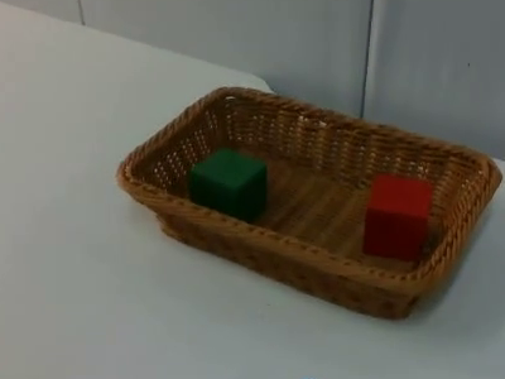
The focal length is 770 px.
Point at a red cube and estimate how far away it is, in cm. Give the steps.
Position in the image: (395, 233)
Edges: (391, 257), (403, 178)
Size in pixels = √((403 − 391)² + (257 − 178)²) = 80 px
Real size ≈ 6.6 cm
Distance from the camera = focal length × real size / size in pixels = 770 × 6.6 / 80 = 63.5 cm
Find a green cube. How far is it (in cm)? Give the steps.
Position in the image: (230, 182)
Edges: (192, 169), (266, 195)
Size in pixels = √((266 − 192)² + (195 − 169)²) = 78 px
Real size ≈ 6.9 cm
Distance from the camera = focal length × real size / size in pixels = 770 × 6.9 / 78 = 68.1 cm
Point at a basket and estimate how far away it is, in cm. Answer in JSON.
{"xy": [325, 154], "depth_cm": 73.2}
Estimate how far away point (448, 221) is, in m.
0.67
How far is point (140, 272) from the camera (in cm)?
65.3
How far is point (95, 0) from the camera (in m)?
0.97
